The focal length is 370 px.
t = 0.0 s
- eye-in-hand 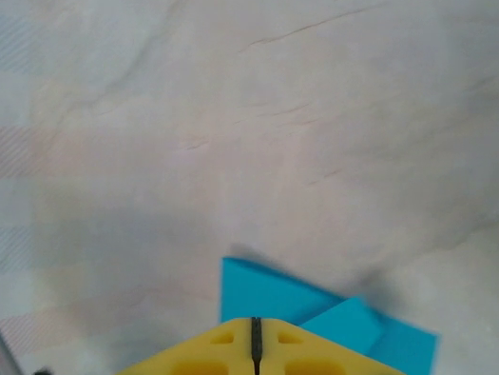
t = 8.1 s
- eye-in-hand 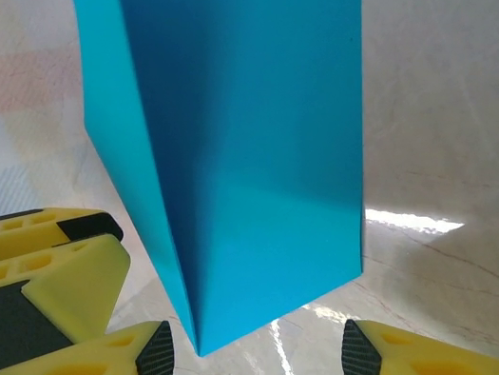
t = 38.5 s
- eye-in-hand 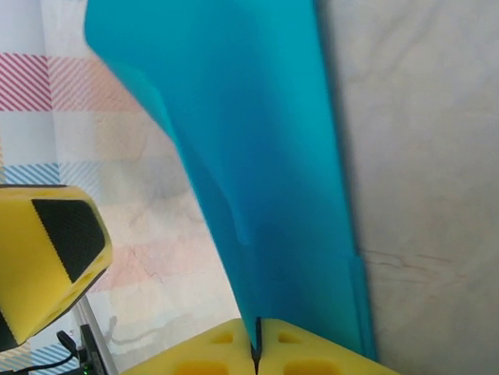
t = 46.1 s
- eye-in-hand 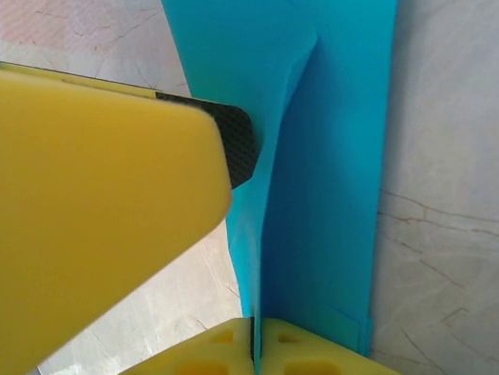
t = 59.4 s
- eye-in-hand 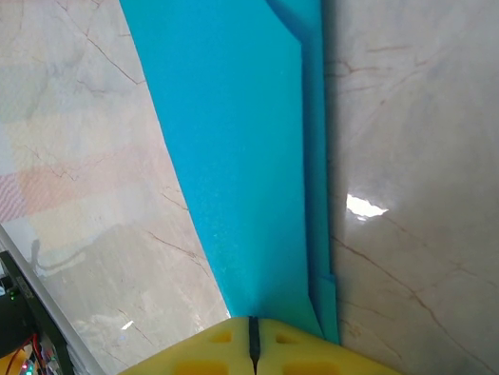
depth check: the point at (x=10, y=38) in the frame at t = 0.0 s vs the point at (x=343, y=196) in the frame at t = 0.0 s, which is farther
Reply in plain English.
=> That's the point at (x=10, y=38) in the frame at t = 0.0 s.
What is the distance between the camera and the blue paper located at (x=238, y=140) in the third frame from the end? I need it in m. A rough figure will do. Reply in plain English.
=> Close to 0.10 m.
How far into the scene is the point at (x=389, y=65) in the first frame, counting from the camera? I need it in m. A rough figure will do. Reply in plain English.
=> It's roughly 0.12 m from the lens.
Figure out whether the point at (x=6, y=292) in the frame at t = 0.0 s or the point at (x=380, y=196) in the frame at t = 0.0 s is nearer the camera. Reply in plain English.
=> The point at (x=380, y=196) in the frame at t = 0.0 s, I think.
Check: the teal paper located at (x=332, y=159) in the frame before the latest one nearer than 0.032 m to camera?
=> No.
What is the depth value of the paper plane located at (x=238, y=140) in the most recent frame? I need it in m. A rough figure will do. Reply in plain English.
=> Depth: 0.07 m.
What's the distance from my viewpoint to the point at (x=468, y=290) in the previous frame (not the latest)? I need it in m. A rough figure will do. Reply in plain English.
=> Roughly 0.06 m from the viewpoint.
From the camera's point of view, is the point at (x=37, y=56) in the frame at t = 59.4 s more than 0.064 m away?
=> Yes.
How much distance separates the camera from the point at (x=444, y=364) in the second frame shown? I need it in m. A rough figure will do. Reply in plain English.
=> That's 0.07 m.
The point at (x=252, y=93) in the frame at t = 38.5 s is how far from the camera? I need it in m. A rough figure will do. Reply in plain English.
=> Estimated at 0.10 m.
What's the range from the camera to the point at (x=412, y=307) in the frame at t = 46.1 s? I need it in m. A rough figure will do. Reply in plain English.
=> About 0.07 m.
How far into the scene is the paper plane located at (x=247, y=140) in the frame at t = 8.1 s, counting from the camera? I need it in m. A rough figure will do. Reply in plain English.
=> Close to 0.11 m.
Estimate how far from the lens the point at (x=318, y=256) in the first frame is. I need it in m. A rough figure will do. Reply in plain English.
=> Its depth is about 0.15 m.
